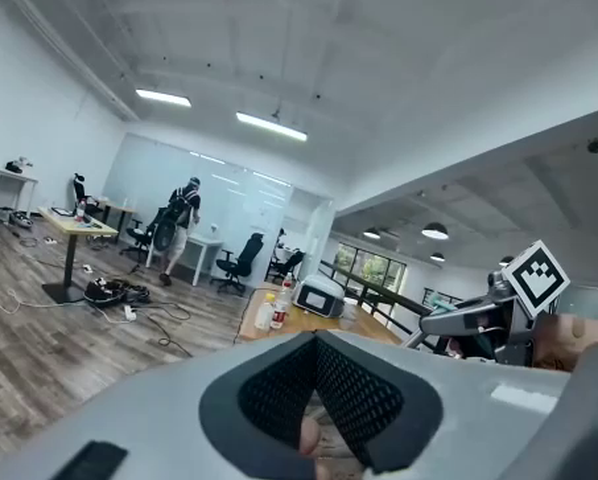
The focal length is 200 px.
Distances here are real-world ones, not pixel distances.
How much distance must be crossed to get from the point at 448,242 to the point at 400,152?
6.25 metres

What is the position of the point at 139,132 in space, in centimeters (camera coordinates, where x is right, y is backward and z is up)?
(-391.4, -381.1, 250.7)

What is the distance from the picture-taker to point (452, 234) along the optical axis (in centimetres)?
624.2

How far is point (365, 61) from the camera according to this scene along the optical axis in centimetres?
207.0

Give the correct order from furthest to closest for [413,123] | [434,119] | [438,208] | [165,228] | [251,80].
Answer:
1. [438,208]
2. [251,80]
3. [165,228]
4. [413,123]
5. [434,119]

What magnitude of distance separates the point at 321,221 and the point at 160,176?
150.04 inches

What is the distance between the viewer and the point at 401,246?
6351 millimetres

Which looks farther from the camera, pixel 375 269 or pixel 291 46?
pixel 375 269

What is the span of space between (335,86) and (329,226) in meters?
2.77

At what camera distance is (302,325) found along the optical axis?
1.07m

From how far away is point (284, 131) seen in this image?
298.1cm

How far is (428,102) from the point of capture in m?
1.80

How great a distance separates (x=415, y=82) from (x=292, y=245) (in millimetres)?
4675

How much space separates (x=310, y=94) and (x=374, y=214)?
14.398 feet

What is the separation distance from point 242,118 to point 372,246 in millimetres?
5670

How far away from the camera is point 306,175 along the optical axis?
168.25 inches

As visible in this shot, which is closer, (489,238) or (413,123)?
(413,123)

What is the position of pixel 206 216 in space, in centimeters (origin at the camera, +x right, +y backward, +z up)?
(-193.3, -400.5, 48.2)

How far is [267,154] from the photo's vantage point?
164.72 inches

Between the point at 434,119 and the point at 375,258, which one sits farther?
the point at 375,258

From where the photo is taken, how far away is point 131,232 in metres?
3.08

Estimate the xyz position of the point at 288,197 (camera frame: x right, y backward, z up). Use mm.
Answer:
(-236, -4284, 917)

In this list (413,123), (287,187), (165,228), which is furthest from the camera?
(287,187)
